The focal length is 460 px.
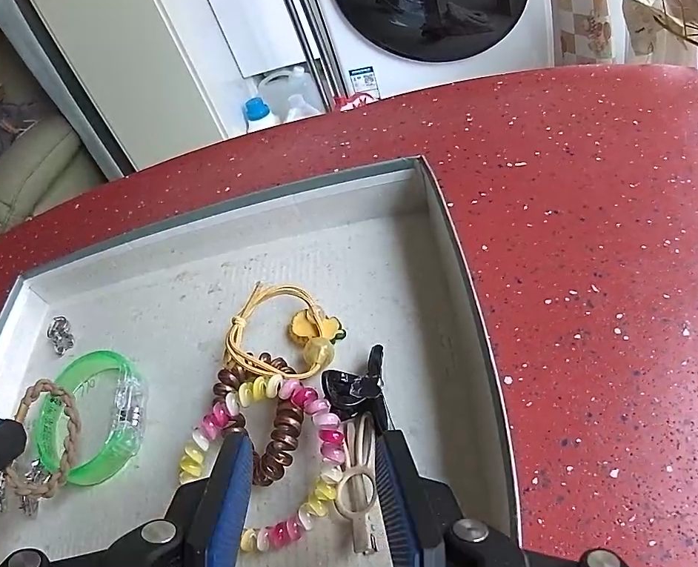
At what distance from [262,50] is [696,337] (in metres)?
1.230

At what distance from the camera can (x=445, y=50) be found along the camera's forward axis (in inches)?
42.23

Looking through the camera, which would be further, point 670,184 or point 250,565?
point 670,184

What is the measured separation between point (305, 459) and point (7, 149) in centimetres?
109.6

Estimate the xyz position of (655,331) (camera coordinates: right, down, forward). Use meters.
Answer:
(0.141, 0.018, 0.174)

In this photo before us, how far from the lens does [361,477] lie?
0.519ft

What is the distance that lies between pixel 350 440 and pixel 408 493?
8.6 cm

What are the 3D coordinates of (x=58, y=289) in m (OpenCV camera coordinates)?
(-0.207, 0.000, 0.280)

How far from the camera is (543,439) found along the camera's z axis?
0.159 m

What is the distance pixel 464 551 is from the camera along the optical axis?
6.8 cm

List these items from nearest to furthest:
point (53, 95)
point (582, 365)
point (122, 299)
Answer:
point (582, 365)
point (122, 299)
point (53, 95)

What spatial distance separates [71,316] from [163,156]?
85.4 centimetres

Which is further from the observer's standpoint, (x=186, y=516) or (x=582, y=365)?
(x=582, y=365)

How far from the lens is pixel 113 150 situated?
0.997 m

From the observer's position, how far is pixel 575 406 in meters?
0.164

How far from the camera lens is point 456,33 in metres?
1.035

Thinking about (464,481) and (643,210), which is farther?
(643,210)

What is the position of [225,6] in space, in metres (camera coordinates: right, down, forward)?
(-0.303, -0.742, 1.012)

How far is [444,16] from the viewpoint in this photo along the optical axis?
1.000 metres

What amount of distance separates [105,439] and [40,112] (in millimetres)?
1204

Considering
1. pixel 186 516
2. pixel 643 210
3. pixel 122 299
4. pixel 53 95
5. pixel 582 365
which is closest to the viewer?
pixel 186 516

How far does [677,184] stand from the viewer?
226 millimetres

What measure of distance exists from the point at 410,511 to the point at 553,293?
6.04 inches
